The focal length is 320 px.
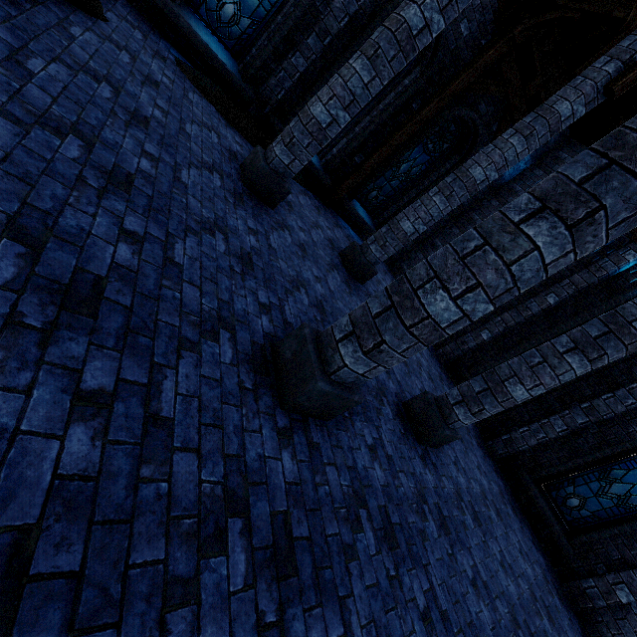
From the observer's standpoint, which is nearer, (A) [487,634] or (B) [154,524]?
(B) [154,524]

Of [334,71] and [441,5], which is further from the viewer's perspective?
[334,71]

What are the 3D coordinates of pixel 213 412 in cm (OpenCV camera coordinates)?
(-76, 68, 231)

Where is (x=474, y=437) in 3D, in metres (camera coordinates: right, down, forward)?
(4.00, 3.05, 8.18)

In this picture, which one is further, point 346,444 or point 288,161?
point 288,161

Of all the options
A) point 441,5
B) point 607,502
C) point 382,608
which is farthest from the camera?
point 607,502

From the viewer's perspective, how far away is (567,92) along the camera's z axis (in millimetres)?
5691

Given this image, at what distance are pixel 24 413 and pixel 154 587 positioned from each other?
1.02 metres

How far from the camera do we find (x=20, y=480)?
1351 mm

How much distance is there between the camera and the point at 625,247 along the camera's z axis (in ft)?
27.1

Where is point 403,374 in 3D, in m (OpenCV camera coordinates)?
(1.72, 1.14, 6.44)

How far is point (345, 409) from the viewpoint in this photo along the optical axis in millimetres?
3195

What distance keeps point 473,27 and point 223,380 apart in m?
9.94

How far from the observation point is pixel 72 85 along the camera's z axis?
3184 millimetres

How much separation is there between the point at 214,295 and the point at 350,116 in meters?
3.78

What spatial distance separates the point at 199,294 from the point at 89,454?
161 centimetres

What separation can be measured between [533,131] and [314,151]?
415 centimetres

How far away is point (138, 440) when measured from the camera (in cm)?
181

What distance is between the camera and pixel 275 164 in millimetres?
5250

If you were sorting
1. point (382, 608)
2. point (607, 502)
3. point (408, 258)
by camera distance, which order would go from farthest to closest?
1. point (408, 258)
2. point (607, 502)
3. point (382, 608)

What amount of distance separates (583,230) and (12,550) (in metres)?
3.35

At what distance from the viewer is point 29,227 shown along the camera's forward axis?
2.01m

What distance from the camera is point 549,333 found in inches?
344
